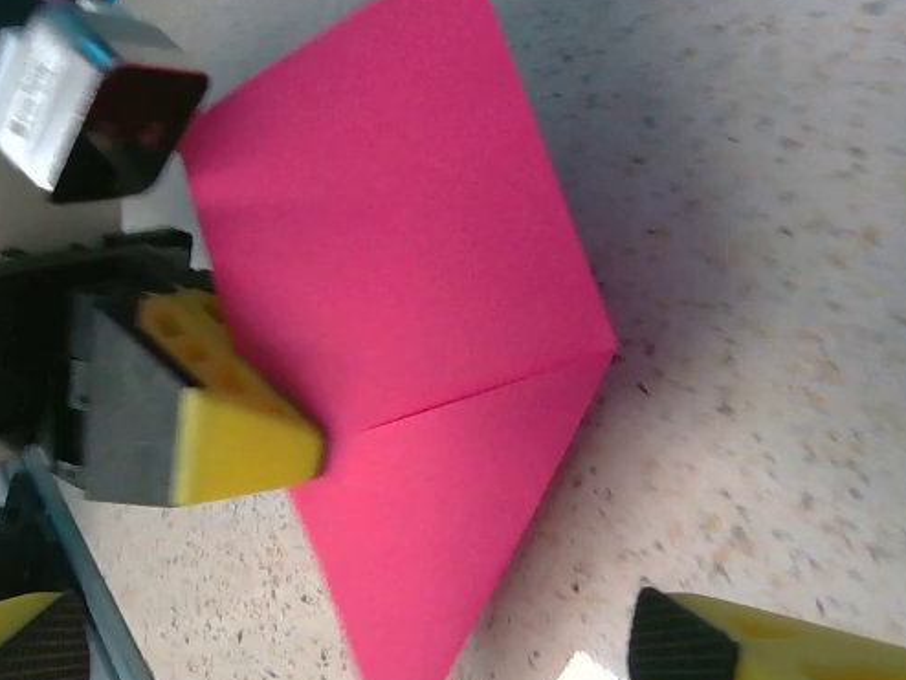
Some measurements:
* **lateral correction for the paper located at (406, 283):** right
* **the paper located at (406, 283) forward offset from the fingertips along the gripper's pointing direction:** 9 cm
